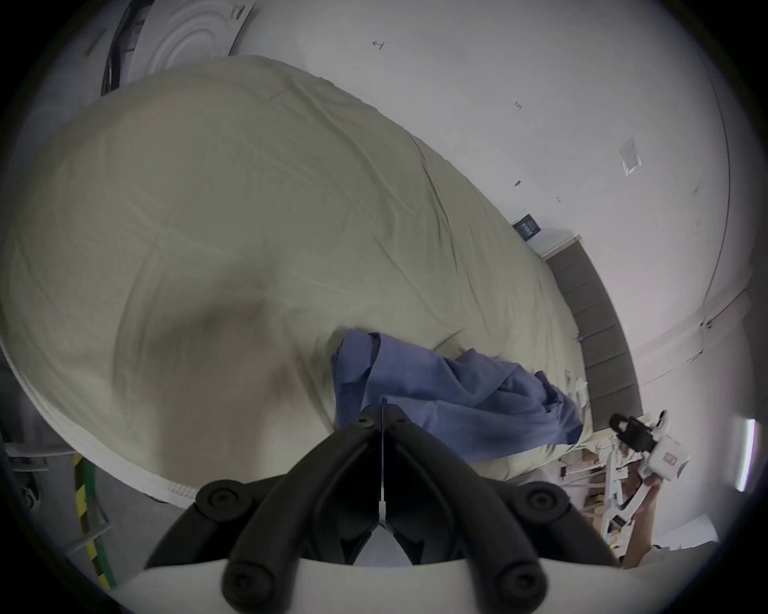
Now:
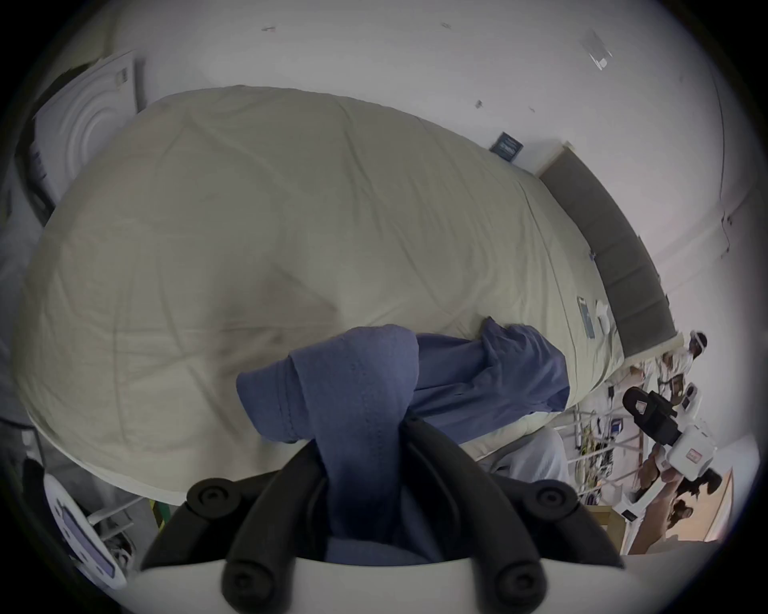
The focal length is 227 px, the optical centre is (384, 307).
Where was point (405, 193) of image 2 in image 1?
[469, 241]
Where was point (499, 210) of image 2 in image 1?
[522, 280]
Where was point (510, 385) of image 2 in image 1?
[543, 409]
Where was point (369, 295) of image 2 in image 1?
[454, 311]
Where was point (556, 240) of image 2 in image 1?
[554, 317]
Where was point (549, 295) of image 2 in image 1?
[548, 358]
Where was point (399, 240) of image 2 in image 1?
[469, 277]
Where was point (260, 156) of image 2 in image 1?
[368, 154]
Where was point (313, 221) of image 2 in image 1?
[414, 232]
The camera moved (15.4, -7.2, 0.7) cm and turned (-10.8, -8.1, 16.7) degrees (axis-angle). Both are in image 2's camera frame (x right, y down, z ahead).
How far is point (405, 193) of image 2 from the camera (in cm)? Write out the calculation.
In image 1: (469, 241)
Lens distortion: too large to triangulate
Estimated depth ≈ 41.0 cm
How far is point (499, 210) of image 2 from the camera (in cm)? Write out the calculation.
In image 1: (522, 280)
Lens distortion: too large to triangulate
Estimated depth ≈ 54.1 cm
